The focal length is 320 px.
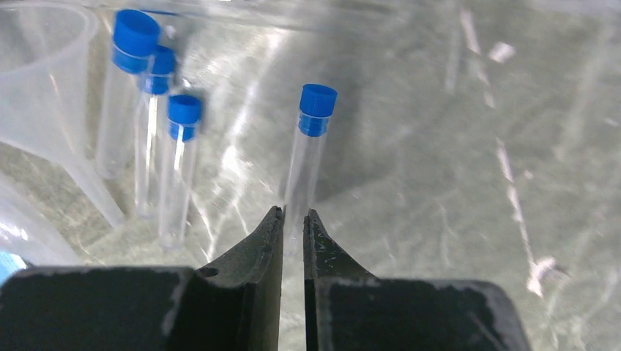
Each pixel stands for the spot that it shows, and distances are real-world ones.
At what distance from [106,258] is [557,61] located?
244 mm

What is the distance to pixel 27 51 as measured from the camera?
12.7 cm

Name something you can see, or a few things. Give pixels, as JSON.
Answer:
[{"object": "translucent funnel", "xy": [44, 95]}, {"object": "clear test tube", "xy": [308, 161]}]

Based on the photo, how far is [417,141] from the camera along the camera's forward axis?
0.461 feet

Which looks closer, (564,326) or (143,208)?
(143,208)

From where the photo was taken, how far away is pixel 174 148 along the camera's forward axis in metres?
0.146

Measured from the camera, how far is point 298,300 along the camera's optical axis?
198 millimetres

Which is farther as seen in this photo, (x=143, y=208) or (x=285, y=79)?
(x=143, y=208)

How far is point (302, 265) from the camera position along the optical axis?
0.182 metres

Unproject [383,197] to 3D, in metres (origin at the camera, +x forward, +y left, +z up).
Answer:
(0.157, -0.036, -0.010)

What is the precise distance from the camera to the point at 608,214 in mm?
156

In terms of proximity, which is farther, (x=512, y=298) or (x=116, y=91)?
(x=512, y=298)

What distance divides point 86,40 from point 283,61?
0.078 meters

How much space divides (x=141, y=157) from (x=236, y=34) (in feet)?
0.245

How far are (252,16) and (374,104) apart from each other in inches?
2.32

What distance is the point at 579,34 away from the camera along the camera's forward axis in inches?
4.57

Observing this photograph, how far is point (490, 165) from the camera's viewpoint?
0.476ft

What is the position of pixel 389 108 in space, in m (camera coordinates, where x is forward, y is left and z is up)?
(0.133, -0.034, 0.029)
